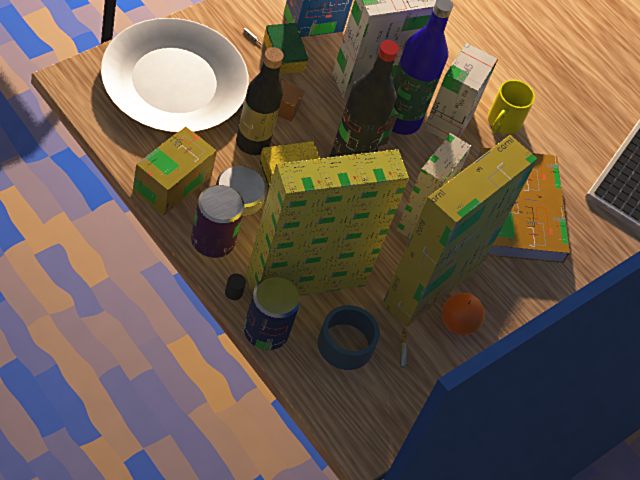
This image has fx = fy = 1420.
Prompt: Which has the larger depth value, the box near (x=458, y=229) or pixel (x=79, y=24)? Return JSON.
Response: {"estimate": "pixel (x=79, y=24)"}

Prompt: Which is farther out, pixel (x=630, y=291) or pixel (x=175, y=34)? Return JSON.
Response: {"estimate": "pixel (x=175, y=34)"}

Prompt: How far do you reckon the cube near (x=290, y=101) is from the box near (x=458, y=229), in meters? Return JSON.
Response: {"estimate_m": 0.51}

